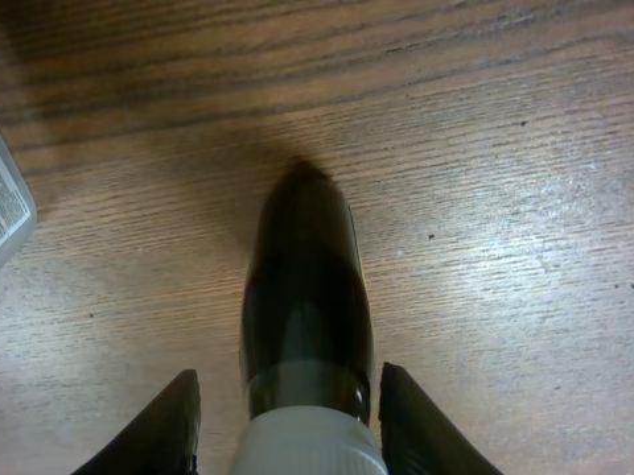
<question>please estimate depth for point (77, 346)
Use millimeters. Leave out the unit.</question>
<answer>190</answer>
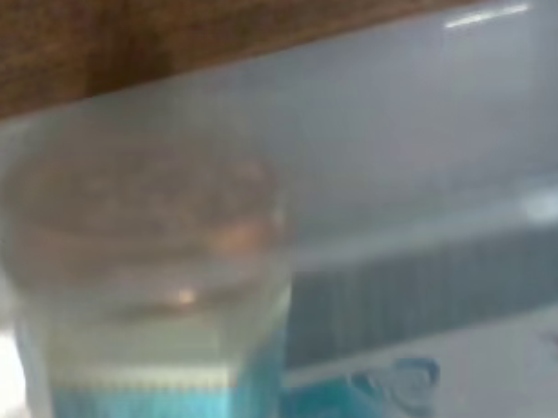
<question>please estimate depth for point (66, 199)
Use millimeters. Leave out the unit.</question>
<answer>106</answer>
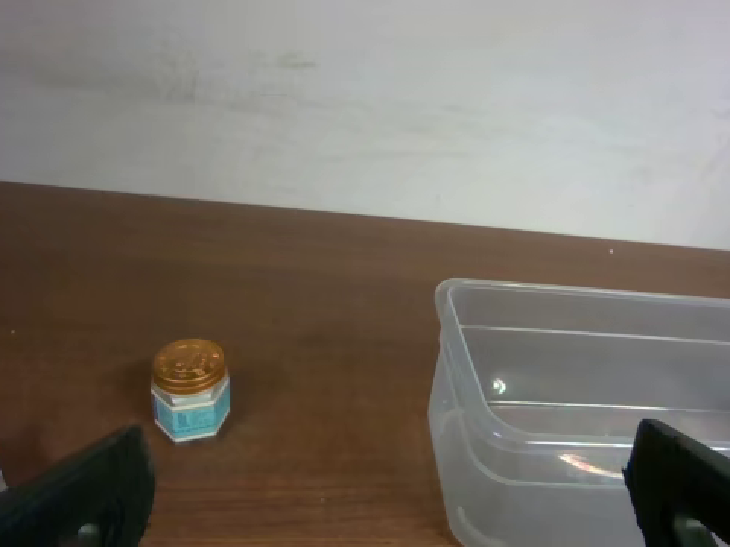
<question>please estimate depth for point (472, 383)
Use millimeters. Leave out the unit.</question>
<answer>244</answer>
